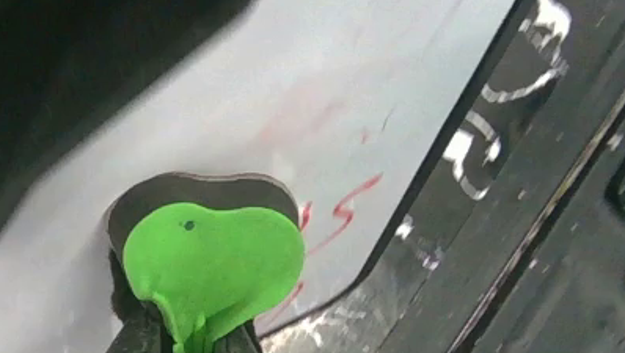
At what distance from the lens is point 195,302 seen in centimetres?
12.0

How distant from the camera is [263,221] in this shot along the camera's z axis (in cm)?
11.9

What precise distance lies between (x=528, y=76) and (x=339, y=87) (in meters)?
0.069

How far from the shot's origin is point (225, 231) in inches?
4.63

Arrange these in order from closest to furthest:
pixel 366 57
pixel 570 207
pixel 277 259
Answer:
pixel 277 259, pixel 366 57, pixel 570 207

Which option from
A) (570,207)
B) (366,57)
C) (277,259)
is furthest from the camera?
(570,207)

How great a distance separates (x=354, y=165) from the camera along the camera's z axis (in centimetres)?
23.8

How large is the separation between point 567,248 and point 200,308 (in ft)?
0.586

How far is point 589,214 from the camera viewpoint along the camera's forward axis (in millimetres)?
264

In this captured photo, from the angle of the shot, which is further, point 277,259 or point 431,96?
point 431,96

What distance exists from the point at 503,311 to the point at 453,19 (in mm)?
104

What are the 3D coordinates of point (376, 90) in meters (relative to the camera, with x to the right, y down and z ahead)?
(0.020, -0.029, 0.241)

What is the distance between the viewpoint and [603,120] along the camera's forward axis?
0.267 meters

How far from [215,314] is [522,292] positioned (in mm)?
163

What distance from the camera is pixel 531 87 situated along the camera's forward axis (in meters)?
0.258

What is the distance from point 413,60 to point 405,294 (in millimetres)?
80

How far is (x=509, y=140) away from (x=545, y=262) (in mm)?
46

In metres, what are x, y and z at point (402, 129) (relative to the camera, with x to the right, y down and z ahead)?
(0.029, -0.015, 0.243)

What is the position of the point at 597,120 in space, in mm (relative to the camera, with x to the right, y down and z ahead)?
(100, -19, 266)

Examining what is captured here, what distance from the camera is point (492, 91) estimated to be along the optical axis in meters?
0.253

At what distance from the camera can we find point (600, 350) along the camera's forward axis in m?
0.262

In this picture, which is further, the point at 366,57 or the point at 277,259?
the point at 366,57
